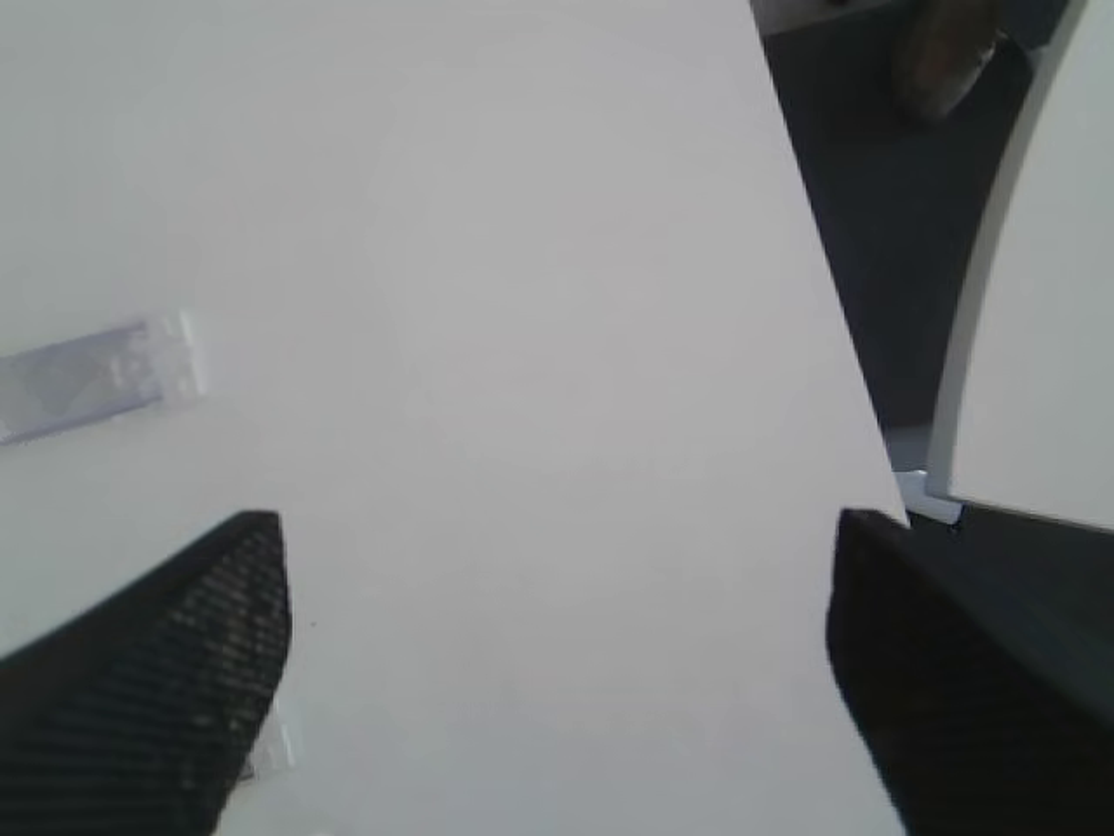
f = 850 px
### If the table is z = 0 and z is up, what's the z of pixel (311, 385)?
0.0 centimeters

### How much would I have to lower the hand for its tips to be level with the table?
23.4 centimeters

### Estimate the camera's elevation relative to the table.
35.7 centimeters

